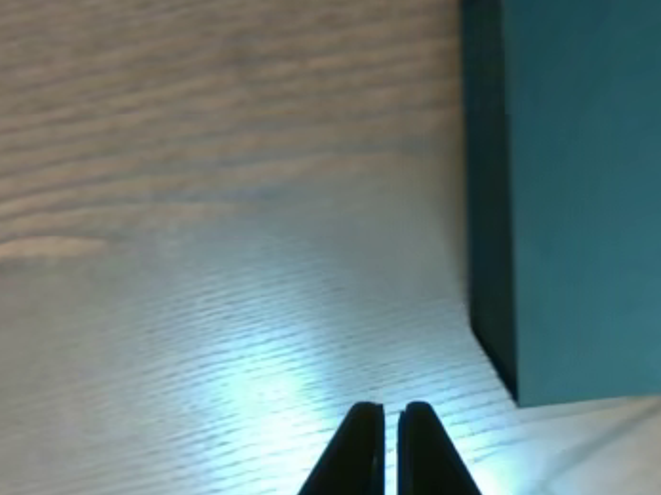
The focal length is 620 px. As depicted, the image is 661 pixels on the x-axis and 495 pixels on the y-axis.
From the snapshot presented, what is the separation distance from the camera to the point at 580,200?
0.794 ft

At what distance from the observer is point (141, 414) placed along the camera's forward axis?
14.06 inches

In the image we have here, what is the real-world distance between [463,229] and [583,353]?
3.90 inches

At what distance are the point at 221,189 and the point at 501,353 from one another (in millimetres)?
163

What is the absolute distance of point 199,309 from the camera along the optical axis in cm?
34.3

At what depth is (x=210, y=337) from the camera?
34.7 cm

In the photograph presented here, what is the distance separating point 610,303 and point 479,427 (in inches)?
5.38

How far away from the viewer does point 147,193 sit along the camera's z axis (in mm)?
329

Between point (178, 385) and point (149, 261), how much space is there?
0.071m

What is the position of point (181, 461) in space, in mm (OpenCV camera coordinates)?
(-82, 120, 363)

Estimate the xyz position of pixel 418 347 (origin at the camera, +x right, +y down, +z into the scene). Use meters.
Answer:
(0.050, 0.056, 0.347)

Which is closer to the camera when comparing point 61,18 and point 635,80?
point 635,80

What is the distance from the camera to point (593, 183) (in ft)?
0.788

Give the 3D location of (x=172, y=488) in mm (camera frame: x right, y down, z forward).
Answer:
(-88, 136, 367)

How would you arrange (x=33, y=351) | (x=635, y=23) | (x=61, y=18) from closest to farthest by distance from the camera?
(x=635, y=23)
(x=61, y=18)
(x=33, y=351)

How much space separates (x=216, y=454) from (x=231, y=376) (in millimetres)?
48

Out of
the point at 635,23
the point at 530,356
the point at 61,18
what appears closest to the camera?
the point at 635,23

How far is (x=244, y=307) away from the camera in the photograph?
1.124 feet

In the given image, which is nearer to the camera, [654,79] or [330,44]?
[654,79]

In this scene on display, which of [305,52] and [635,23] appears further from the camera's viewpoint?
[305,52]

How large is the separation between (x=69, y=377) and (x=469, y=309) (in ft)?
0.725

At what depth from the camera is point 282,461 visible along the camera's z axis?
36.3 cm

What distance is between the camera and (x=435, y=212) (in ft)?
1.082
